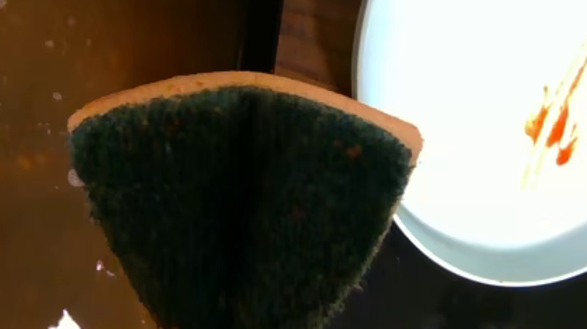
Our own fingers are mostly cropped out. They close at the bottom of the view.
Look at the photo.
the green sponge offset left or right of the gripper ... 0.3 centimetres right.
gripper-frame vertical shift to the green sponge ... 4.0 centimetres up.
